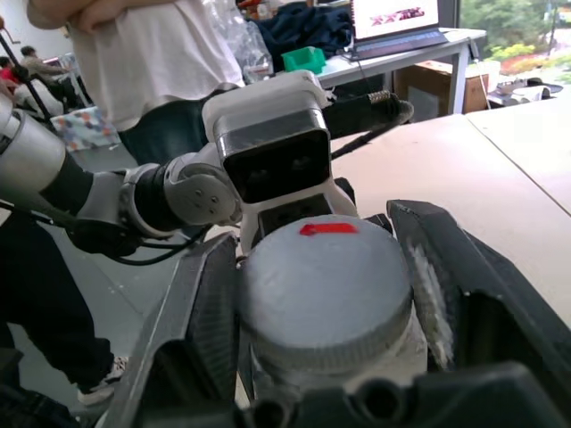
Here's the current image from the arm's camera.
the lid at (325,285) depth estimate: 85 mm
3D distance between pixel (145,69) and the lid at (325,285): 942 mm
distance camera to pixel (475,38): 1100 mm
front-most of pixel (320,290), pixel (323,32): pixel (320,290)
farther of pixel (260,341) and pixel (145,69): pixel (145,69)
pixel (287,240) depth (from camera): 99 mm
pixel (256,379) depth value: 90 mm
